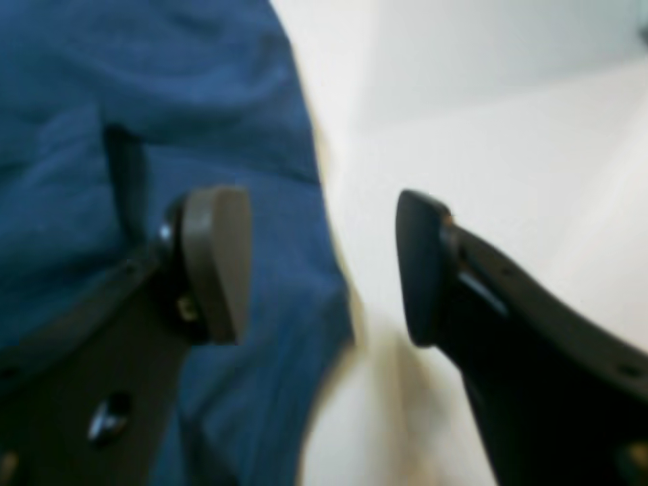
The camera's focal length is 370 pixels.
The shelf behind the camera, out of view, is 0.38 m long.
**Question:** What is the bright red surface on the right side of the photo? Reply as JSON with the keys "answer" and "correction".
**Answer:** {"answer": "a plain, pale surface that the cloth is lying on", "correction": "the surface is whitish, not bright red"}

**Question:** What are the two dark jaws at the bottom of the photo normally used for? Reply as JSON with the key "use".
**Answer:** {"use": "gripping and holding objects"}

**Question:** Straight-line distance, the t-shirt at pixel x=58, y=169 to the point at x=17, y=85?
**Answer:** Around 0.05 metres, point to point.

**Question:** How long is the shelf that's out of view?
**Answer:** 0.38 m

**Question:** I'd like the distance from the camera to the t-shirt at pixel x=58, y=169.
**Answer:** It's 0.19 metres away.

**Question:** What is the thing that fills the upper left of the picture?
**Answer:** It is a piece of fabric with some folds in it.

